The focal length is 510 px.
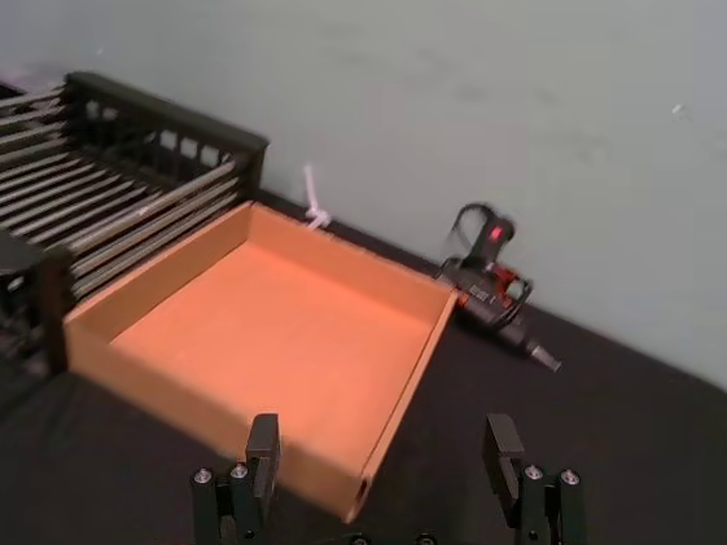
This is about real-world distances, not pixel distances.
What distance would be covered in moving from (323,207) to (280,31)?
0.18 m

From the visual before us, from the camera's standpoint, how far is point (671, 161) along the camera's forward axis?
16.08 inches

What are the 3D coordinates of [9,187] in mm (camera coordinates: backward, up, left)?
(-443, 75, 309)

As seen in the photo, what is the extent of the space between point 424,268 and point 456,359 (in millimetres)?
126

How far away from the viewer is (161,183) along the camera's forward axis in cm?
49.4

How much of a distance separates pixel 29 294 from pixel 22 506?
106 mm

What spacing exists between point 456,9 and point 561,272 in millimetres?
254

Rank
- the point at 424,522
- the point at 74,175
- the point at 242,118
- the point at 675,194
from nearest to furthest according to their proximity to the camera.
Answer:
the point at 424,522 → the point at 675,194 → the point at 74,175 → the point at 242,118

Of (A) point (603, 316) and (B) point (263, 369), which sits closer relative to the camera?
(B) point (263, 369)

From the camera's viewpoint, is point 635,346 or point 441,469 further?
point 635,346

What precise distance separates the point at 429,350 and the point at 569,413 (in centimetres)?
12.9

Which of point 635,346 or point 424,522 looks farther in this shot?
point 635,346

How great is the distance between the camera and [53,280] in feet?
0.90

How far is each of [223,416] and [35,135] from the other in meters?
0.36

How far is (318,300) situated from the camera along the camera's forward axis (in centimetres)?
42.6

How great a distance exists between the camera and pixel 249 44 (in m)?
0.52

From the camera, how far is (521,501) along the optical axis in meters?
0.15

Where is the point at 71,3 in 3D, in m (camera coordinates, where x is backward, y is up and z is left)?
(-0.590, 0.313, 0.338)

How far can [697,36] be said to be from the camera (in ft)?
1.21

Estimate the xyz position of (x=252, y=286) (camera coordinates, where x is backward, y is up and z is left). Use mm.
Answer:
(-420, -12, 92)

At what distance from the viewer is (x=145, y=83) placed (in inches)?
23.38

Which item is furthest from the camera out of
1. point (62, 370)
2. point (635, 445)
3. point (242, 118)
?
point (242, 118)

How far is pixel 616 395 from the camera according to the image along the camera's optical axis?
1.355ft
